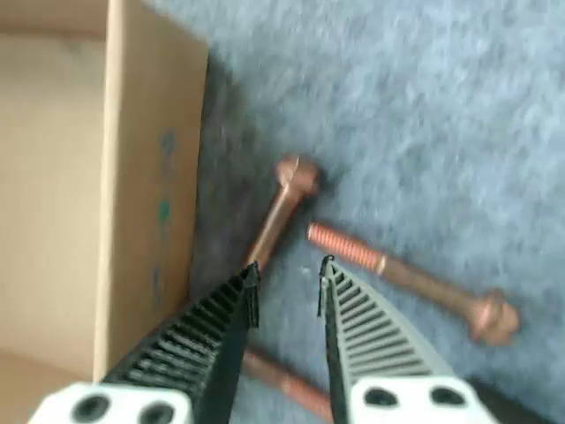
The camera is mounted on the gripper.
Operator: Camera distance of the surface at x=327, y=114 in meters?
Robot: around 0.143 m
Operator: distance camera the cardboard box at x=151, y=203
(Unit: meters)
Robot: around 0.128 m
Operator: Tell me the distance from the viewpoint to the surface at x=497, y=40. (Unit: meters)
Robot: around 0.127 m
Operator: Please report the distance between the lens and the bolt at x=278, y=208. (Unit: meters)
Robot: around 0.144 m
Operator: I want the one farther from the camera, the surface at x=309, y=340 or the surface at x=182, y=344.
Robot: the surface at x=309, y=340
